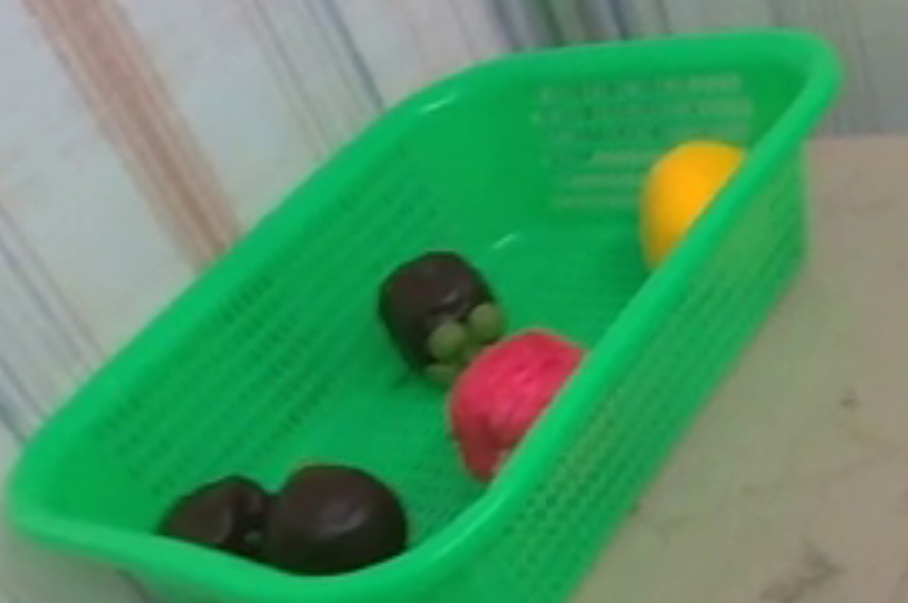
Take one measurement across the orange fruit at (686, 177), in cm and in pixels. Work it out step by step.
Real size ≈ 5.8 cm
Edge pixels: (640, 234), (717, 140)
Size in the image = √((717 − 640)² + (234 − 140)²) = 122 px
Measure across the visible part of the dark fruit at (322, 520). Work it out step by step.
Real size ≈ 5.5 cm
Edge pixels: (269, 520), (407, 520)
Size in the image = 407 − 269 = 138 px
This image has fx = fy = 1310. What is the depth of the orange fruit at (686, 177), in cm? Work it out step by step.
Distance from the camera = focal length × real size / size in the image = 1310 × 5.8 / 122 = 62.3 cm
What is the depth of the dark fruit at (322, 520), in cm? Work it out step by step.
Distance from the camera = focal length × real size / size in the image = 1310 × 5.5 / 138 = 52.2 cm
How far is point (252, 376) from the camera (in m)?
0.64
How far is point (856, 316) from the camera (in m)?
0.59
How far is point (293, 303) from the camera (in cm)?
66.2
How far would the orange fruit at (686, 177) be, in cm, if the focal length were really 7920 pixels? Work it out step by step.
Distance from the camera = focal length × real size / size in the image = 7920 × 5.8 / 122 = 376.5 cm
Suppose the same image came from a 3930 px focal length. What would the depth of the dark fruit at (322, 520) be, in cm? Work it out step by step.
Distance from the camera = focal length × real size / size in the image = 3930 × 5.5 / 138 = 156.6 cm
